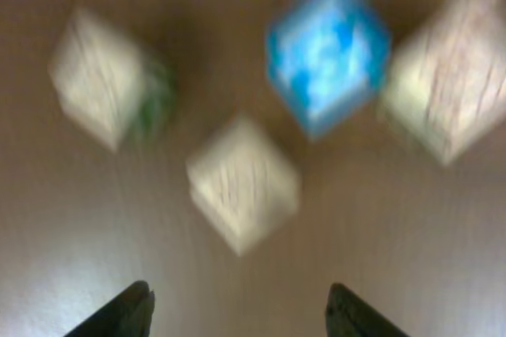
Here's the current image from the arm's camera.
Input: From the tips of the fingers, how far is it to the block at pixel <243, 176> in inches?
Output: 1.7 inches
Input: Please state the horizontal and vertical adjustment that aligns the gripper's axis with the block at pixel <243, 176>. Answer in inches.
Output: 0.1 inches to the right / 0.9 inches up
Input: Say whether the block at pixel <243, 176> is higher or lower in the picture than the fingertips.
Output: higher
